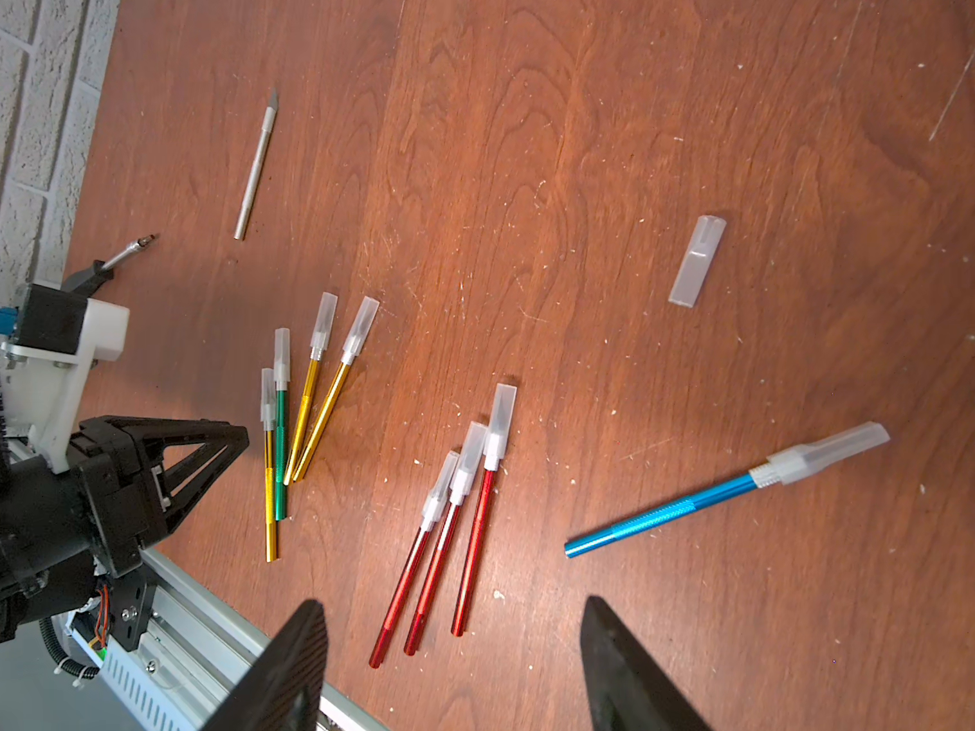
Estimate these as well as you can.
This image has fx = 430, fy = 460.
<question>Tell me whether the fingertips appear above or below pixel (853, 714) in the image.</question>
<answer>Above.</answer>
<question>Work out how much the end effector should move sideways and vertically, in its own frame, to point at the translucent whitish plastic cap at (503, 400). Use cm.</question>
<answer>Right: 2.7 cm, down: 3.6 cm.</answer>
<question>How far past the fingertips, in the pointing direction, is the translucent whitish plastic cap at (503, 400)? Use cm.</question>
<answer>16.1 cm.</answer>
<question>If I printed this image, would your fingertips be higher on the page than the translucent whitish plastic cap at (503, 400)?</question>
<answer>No.</answer>
